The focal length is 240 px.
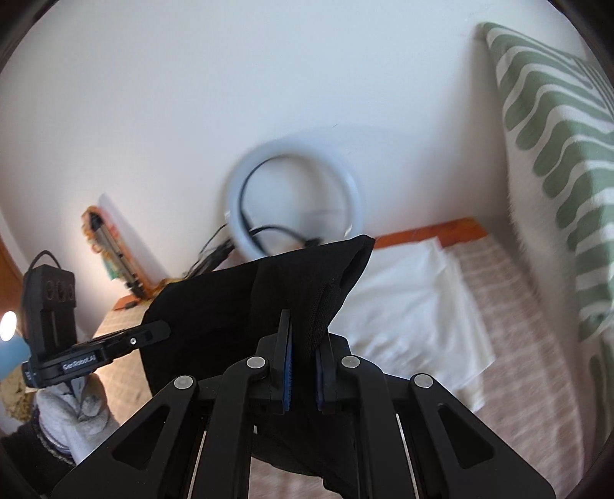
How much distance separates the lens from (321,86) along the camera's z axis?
298 mm

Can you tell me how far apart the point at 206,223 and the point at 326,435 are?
1.564ft

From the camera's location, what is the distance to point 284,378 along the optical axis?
0.071 metres

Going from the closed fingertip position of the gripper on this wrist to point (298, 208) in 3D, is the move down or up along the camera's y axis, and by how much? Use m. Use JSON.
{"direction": "up", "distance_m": 0.122}

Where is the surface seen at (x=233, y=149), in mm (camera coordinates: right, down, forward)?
(-122, -186, 375)

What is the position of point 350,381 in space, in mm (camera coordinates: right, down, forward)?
(16, 42, 69)

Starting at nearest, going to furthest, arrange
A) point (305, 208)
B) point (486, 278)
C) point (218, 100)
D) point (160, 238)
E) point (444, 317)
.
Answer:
point (444, 317) < point (486, 278) < point (218, 100) < point (305, 208) < point (160, 238)

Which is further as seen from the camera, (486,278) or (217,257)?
(217,257)

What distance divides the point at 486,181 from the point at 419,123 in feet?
0.603

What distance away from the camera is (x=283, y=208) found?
0.432 meters

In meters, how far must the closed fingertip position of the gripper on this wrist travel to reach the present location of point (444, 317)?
0.163

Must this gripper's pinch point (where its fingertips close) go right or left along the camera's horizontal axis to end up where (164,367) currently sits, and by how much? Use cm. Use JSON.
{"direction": "left", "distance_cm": 13.4}

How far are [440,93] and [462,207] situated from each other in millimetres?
228

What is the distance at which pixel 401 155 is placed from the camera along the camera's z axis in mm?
351

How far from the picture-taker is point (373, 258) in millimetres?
294

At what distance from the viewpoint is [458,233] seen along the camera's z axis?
0.378 m

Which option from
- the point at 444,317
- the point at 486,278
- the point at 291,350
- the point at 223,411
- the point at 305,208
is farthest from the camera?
the point at 305,208

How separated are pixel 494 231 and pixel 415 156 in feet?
0.890

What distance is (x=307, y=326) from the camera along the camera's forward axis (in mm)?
98

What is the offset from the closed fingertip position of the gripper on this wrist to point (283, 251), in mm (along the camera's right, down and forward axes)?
(-39, -44, 325)

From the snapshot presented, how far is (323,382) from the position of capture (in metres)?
0.070

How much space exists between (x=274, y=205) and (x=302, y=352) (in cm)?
36.5

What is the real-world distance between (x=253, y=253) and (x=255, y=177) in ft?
0.459

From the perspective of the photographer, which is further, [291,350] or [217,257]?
[217,257]

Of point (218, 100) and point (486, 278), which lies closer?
point (486, 278)

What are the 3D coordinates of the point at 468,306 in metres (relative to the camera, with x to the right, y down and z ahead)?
(0.181, 0.057, 0.209)

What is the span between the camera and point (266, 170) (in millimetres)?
390
